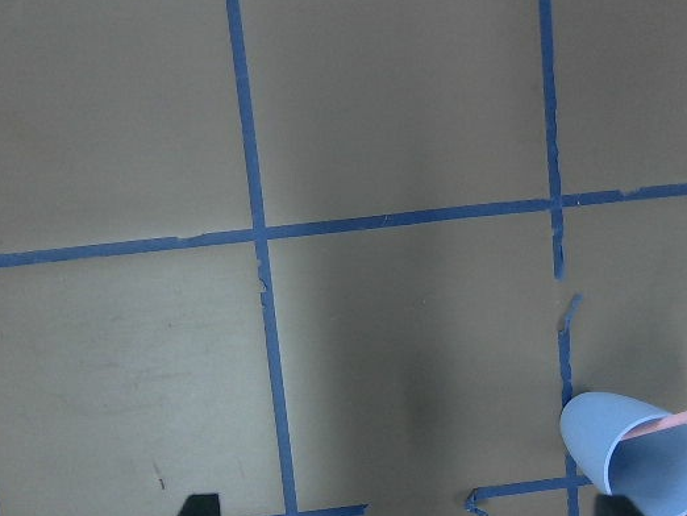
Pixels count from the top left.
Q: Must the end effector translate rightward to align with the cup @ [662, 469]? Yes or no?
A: Yes
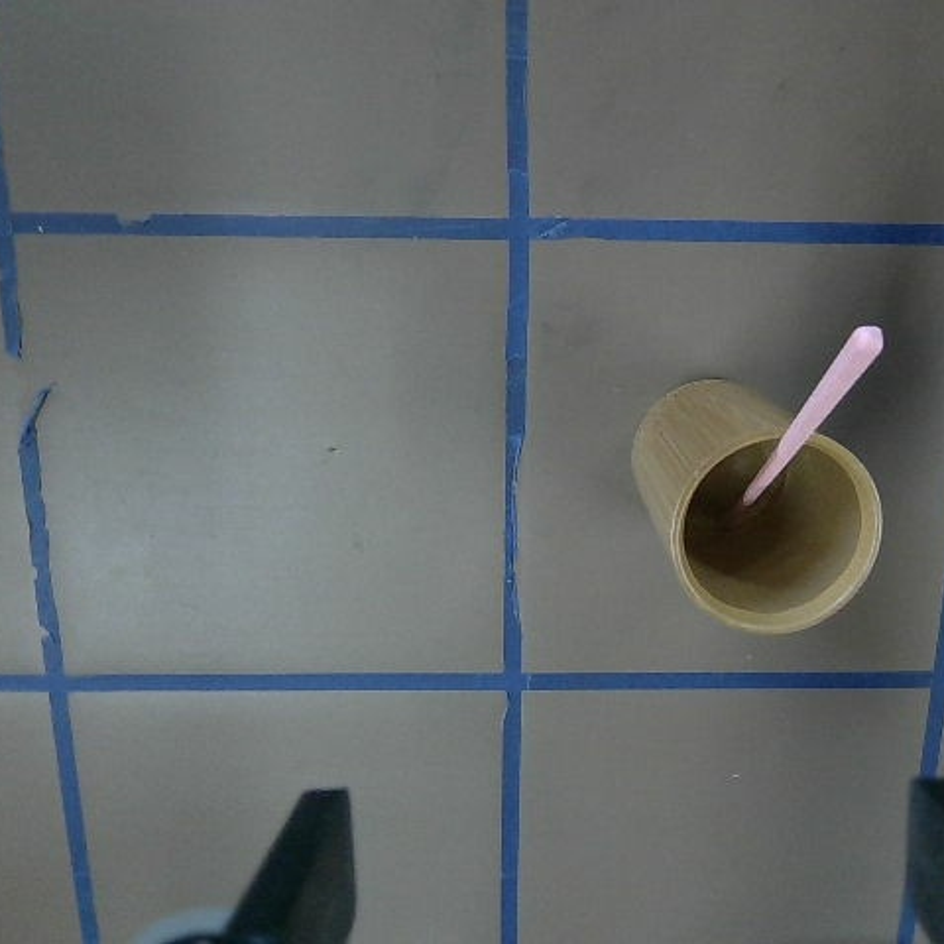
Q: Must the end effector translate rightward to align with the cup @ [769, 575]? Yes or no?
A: Yes
